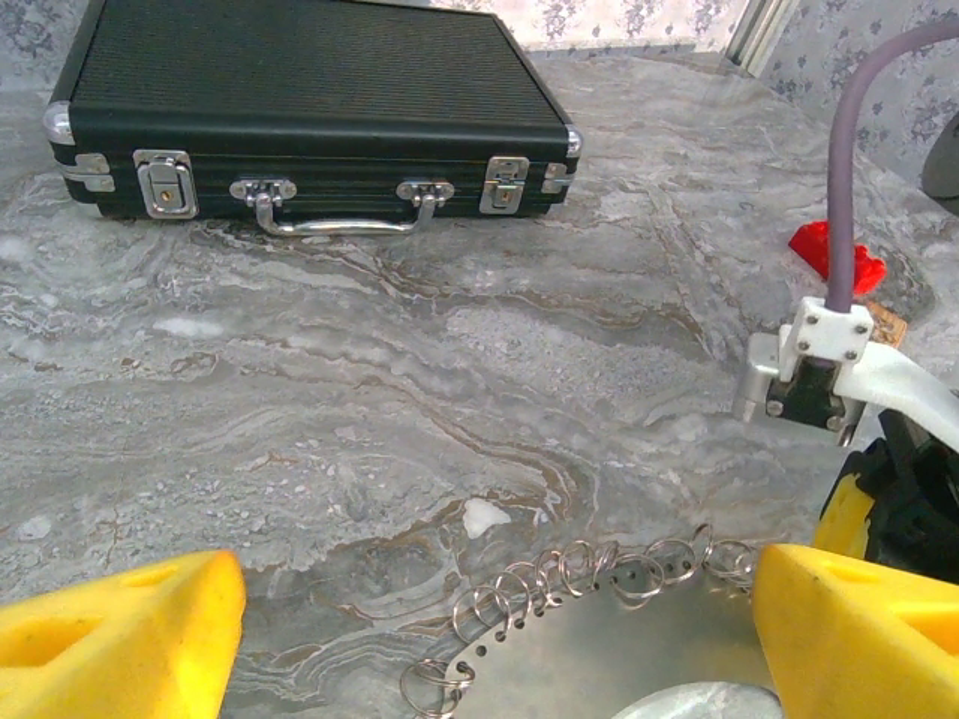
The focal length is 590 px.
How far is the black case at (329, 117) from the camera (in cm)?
32.7
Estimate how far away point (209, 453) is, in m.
0.26
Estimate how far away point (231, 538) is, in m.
0.24
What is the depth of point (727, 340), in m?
0.38
